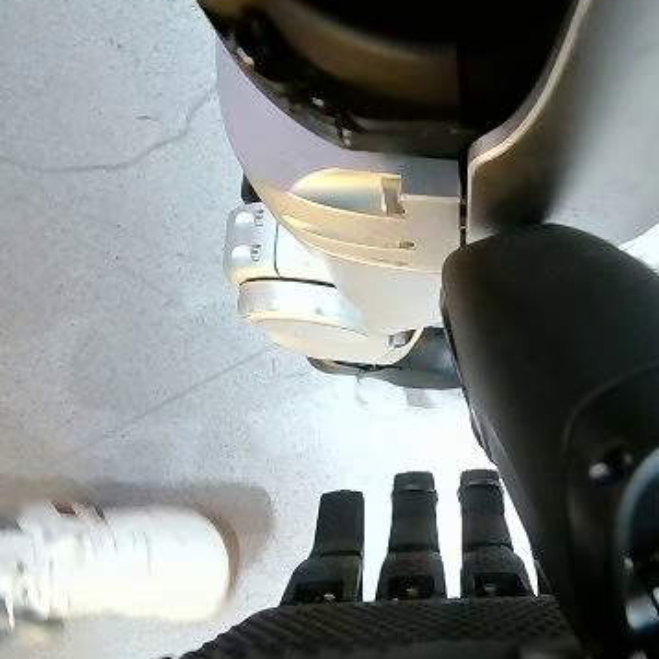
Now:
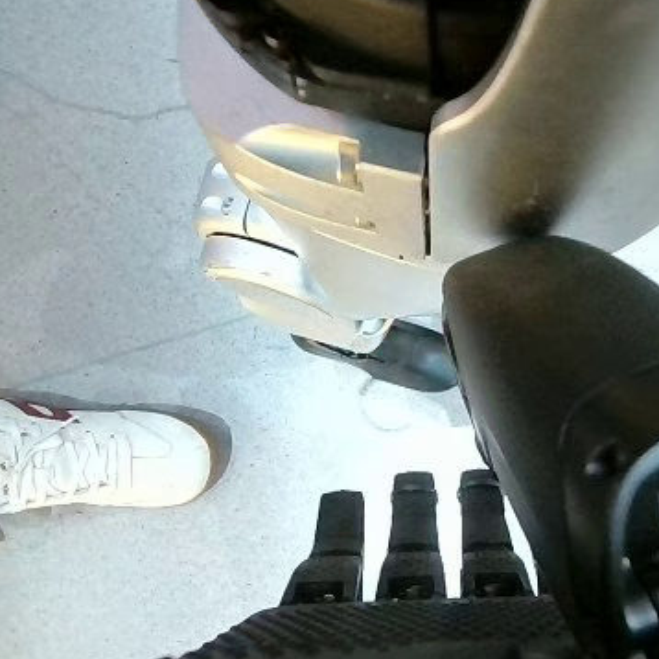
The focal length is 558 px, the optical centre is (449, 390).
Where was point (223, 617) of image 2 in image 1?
hidden
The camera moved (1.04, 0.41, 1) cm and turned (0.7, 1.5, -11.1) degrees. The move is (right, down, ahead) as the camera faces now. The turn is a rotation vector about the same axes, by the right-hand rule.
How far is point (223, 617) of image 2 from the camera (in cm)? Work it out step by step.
Same point in image 1: hidden, so can't triangulate
Depth ≈ 69.9 cm
